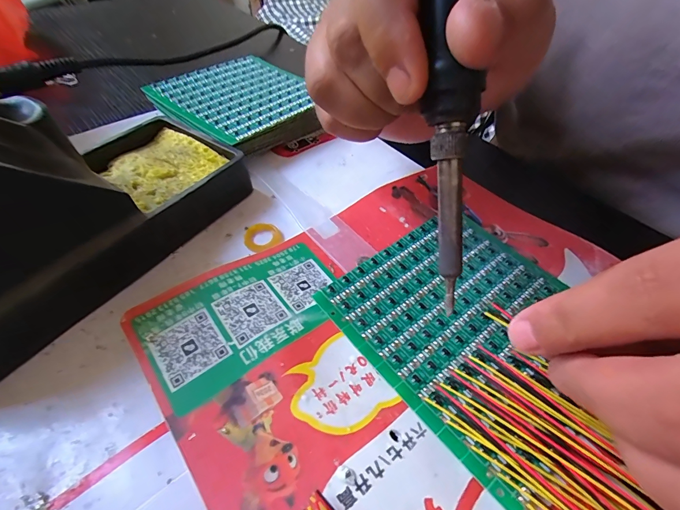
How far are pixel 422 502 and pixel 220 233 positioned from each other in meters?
0.146

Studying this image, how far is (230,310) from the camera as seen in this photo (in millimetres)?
146

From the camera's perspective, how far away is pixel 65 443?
0.119 m

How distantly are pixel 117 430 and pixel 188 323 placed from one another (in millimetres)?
41

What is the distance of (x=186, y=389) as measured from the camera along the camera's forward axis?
0.419 feet

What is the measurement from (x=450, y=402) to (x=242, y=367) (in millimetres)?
77

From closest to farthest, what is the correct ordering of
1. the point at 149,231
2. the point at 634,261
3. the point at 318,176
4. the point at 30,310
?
the point at 634,261 → the point at 30,310 → the point at 149,231 → the point at 318,176

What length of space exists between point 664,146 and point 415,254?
154 millimetres

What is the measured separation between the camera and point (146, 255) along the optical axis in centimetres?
16.5

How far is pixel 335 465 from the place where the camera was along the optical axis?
11.4 centimetres

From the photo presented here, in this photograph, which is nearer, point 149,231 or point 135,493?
point 135,493

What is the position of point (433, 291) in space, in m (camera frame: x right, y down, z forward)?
(0.041, 0.016, 0.159)

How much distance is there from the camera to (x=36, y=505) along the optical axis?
108 mm

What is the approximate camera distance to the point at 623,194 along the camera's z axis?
229 mm

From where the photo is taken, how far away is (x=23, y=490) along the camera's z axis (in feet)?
0.361

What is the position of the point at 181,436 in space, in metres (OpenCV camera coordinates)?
(-0.053, 0.061, 0.119)

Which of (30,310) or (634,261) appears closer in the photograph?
(634,261)

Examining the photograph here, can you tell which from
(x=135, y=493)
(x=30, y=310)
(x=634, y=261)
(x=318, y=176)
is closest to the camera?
(x=634, y=261)

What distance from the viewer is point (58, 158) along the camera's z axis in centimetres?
13.1

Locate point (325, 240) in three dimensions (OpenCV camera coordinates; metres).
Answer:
(-0.007, -0.007, 0.181)

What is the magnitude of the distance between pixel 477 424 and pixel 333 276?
3.24 inches

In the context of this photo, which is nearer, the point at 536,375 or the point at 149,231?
the point at 536,375
